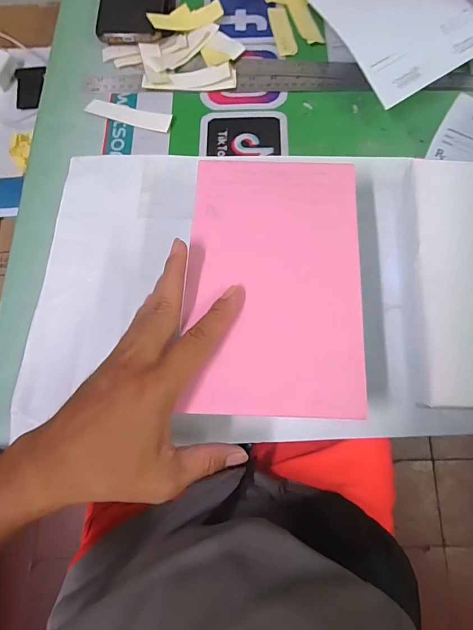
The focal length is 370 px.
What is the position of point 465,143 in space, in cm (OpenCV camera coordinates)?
(23.5, -17.6, 35.0)

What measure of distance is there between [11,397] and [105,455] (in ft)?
0.47

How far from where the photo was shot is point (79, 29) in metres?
0.45

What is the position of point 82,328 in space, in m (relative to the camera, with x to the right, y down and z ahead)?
(-0.135, 0.010, 0.341)

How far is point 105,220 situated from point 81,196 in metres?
0.04

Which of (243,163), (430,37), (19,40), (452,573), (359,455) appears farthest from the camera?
(452,573)

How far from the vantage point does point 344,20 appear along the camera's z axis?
0.36 meters

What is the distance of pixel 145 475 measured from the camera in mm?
233

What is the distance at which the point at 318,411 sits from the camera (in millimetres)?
257

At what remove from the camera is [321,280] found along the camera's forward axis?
0.29 m

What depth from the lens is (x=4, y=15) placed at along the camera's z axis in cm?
57.5

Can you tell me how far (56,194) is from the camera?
385 millimetres

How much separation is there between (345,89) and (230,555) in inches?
19.13

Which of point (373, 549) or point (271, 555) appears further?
point (373, 549)

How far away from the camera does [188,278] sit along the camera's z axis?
29.0 cm

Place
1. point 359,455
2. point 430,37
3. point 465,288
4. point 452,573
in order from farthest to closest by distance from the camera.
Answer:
point 452,573, point 359,455, point 430,37, point 465,288

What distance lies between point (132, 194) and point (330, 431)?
0.972 ft

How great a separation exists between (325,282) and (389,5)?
317mm

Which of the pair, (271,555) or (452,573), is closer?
(271,555)

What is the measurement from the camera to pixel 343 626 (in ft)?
0.86

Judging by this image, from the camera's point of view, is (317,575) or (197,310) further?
(317,575)

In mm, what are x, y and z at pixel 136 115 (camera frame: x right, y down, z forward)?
(-110, -224, 412)

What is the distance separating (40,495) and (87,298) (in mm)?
168
